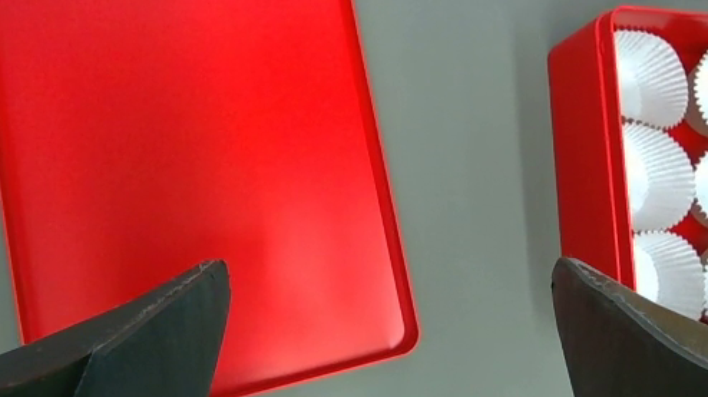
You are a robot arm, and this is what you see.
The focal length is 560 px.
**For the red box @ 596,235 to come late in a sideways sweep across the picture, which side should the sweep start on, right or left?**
Left

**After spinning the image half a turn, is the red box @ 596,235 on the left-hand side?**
Yes

